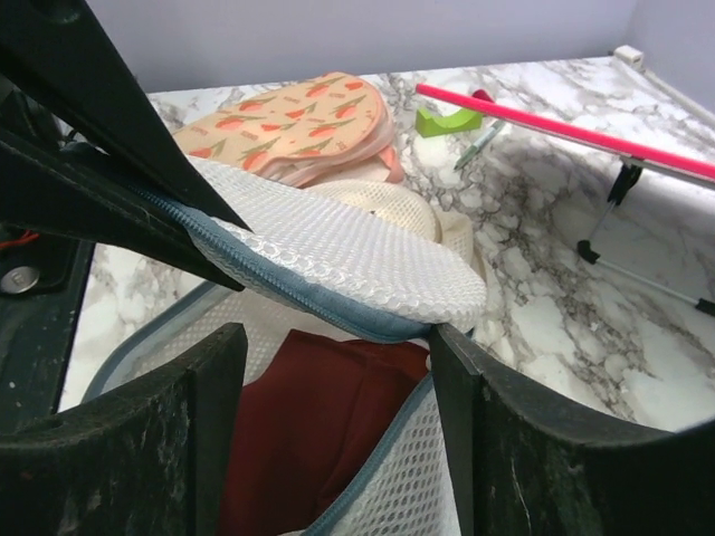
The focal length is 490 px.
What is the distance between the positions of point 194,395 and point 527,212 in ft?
1.414

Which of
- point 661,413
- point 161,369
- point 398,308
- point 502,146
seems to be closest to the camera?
point 161,369

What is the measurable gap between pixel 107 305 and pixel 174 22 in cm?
41.8

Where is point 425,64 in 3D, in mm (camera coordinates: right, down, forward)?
(102, -306, 727)

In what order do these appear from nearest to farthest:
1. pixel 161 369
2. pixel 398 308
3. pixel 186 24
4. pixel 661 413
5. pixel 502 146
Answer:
pixel 161 369 → pixel 398 308 → pixel 661 413 → pixel 502 146 → pixel 186 24

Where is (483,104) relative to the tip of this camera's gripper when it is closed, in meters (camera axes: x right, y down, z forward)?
(0.078, -0.112, 0.124)

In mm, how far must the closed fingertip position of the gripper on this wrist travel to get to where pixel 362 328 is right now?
26

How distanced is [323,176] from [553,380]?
27.9 cm

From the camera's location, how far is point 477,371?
0.100 metres

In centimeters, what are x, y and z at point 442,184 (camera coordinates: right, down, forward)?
(8.9, -8.6, 50.3)

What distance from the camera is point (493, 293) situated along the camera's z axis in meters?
0.402

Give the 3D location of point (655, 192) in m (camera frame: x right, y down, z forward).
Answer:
(0.309, -0.078, 0.499)

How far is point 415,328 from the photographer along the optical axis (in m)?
0.135

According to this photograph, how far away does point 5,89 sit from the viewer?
0.084 metres

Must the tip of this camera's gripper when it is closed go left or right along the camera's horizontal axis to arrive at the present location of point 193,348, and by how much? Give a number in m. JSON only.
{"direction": "left", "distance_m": 0.033}

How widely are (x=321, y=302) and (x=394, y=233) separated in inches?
3.34

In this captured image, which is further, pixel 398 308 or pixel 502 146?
pixel 502 146

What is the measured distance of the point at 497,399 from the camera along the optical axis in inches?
3.35

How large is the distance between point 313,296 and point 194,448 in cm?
4.2

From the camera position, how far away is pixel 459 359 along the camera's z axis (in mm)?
110

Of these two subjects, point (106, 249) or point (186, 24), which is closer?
point (106, 249)

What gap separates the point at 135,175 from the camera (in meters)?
0.103

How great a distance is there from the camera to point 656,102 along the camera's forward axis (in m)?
0.633

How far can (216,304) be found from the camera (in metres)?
0.206

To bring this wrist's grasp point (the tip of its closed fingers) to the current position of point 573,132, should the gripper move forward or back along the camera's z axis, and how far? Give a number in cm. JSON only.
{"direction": "forward", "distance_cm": 10.2}

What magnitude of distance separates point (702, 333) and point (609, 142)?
0.742ft
